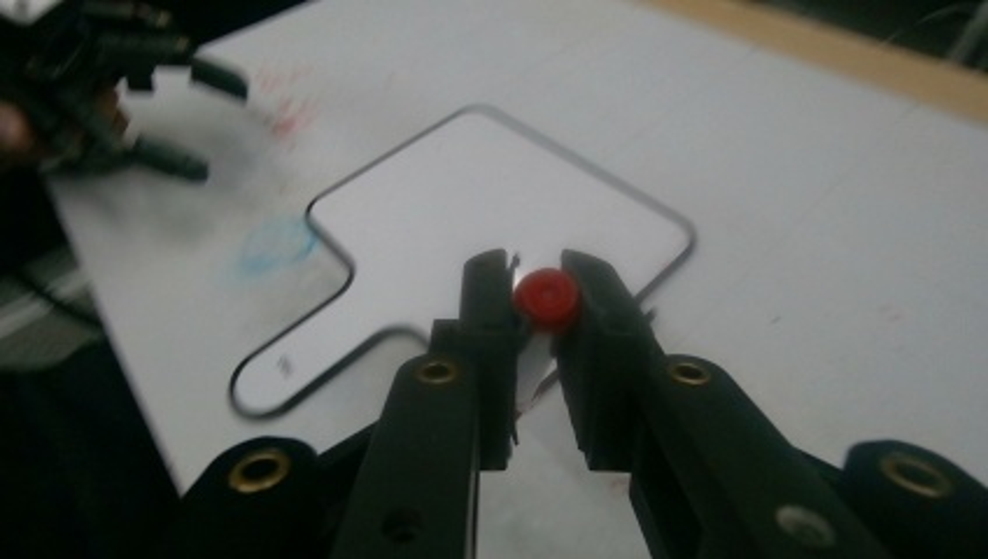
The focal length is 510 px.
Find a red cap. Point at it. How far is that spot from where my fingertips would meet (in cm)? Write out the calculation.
Where the fingertips would meet: at (533, 308), depth ≈ 11.2 cm
Red cap: at (546, 292), depth ≈ 9.0 cm
Ahead = object depth − fingertip depth = 9.0 − 11.2 = -2.2 cm
Right of the fingertips ≈ 0.1 cm
Down from the fingertips ≈ -0.4 cm
Straight-line distance = √(ahead² + right² + down²) = √((-2.2)² + 0.1² + (-0.4)²) = 2.2 cm
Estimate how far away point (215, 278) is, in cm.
31.1
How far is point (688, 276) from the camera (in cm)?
28.0
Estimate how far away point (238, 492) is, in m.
0.055
